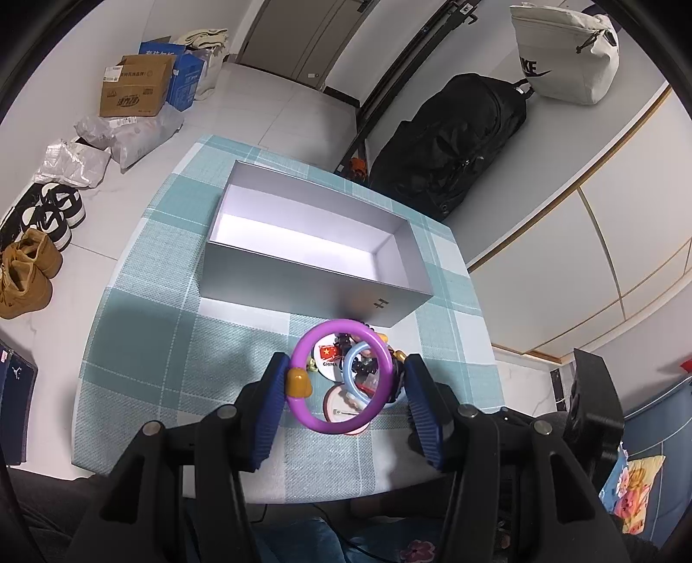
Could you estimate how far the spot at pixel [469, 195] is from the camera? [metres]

Relative to the camera, the spot at pixel [469, 195] sits at a depth of 0.551 meters.

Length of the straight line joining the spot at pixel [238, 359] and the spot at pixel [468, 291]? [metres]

The direct distance between the spot at pixel [238, 359] and the spot at pixel [468, 291] works out to 0.337 meters.

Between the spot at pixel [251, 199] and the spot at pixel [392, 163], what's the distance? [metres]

The real-world distance between the spot at pixel [251, 199] and the spot at pixel [392, 163] is approximately 0.469 meters.

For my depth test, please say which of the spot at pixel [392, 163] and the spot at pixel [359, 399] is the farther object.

For the spot at pixel [392, 163] versus the spot at pixel [359, 399], the deeper object is the spot at pixel [392, 163].

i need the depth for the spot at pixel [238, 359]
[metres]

The z-distance from the camera to the spot at pixel [238, 359] is 0.174 meters.

